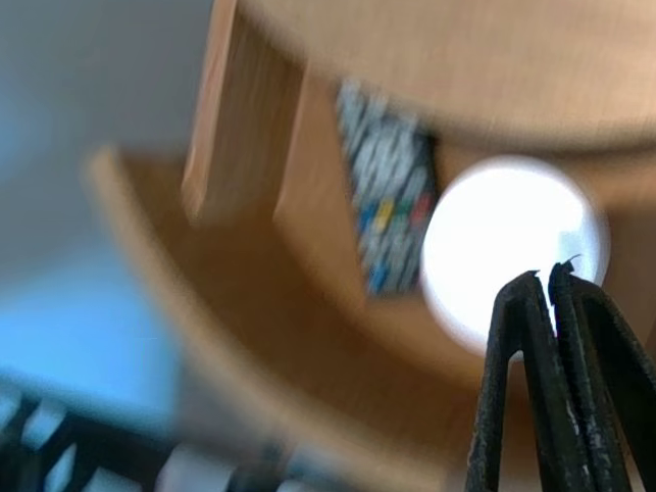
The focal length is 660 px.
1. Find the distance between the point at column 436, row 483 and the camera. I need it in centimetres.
28.7 cm
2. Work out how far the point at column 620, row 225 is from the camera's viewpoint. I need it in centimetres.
32.0 cm
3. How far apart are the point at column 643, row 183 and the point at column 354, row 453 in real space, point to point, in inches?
7.7 in
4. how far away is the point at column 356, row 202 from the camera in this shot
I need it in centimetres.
37.9 cm
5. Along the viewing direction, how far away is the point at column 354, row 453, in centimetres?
30.3 cm
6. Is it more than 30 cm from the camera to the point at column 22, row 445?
Yes
